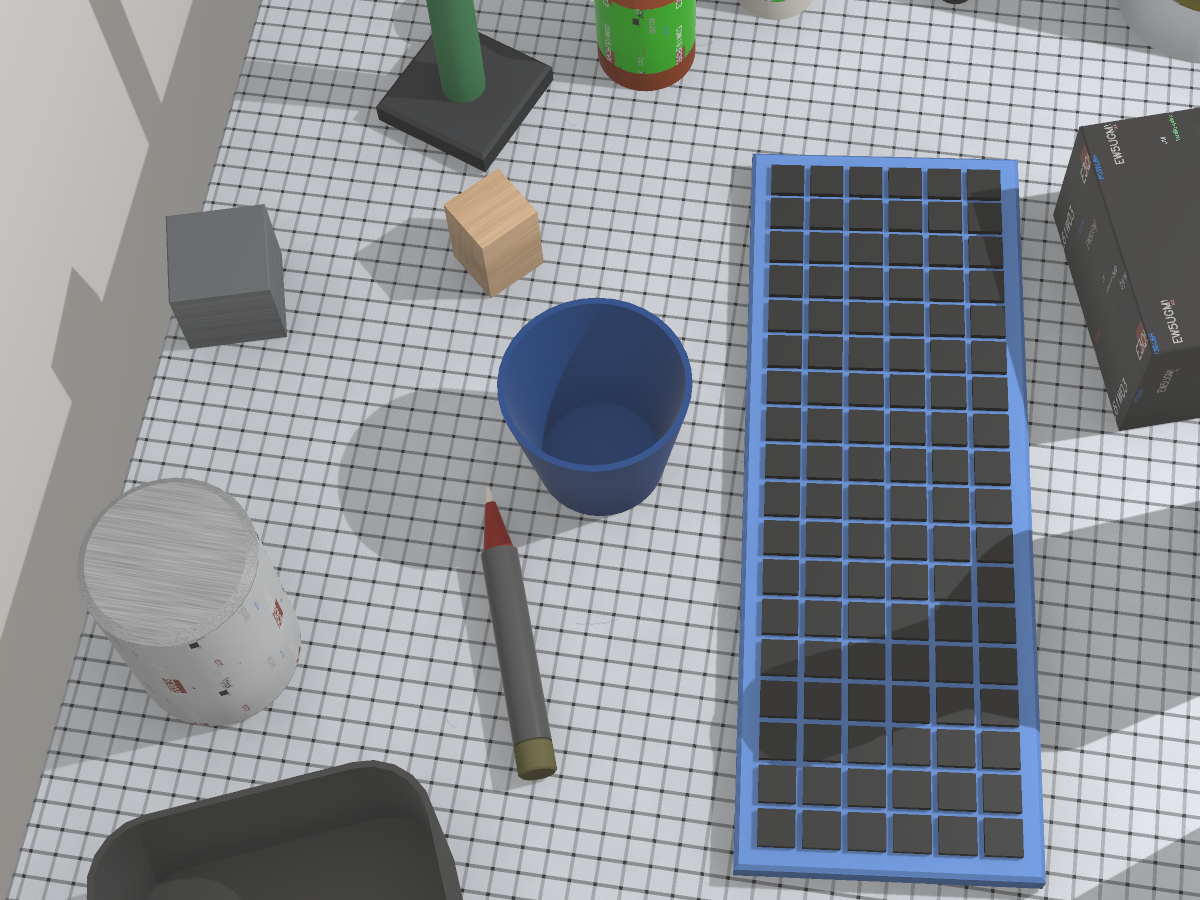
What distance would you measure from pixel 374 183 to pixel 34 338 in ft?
0.602

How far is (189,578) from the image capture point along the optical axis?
2.716 ft

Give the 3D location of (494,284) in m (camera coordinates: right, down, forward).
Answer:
(-0.051, -0.080, 0.996)

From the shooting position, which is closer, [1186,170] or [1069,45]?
[1186,170]

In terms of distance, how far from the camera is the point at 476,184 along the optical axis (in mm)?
978

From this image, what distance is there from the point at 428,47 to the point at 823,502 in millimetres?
320

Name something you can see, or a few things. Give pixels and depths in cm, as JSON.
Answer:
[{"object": "can", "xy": [190, 600], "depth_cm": 82.4}, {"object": "keyboard", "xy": [887, 529], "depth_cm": 92.9}]

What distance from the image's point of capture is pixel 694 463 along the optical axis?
962mm

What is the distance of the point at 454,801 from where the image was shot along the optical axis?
0.897 meters

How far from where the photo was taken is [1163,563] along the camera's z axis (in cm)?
93.2

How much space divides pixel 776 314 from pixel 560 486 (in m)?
0.141

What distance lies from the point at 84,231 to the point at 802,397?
0.370m

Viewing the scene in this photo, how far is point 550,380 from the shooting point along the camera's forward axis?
945 mm

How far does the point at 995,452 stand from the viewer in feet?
3.085

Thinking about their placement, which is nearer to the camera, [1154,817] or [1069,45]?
[1154,817]

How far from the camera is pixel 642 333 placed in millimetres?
921

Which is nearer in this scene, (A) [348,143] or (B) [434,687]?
(B) [434,687]

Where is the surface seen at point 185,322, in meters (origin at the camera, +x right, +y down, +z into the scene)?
(-0.196, -0.060, 0.975)
